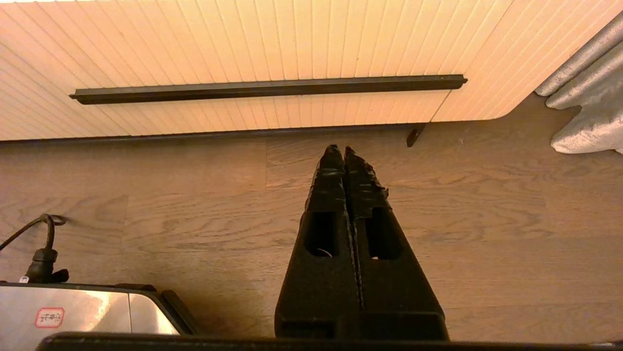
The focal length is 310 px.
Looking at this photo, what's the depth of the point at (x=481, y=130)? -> 28.9 inches or so.
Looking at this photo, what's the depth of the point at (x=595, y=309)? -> 23.5 inches or so.
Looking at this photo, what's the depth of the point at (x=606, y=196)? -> 26.1 inches or so.
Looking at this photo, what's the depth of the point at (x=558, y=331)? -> 23.1 inches or so.
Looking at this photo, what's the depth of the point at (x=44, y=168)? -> 29.0 inches or so.
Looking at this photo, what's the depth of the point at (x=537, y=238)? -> 25.5 inches or so.
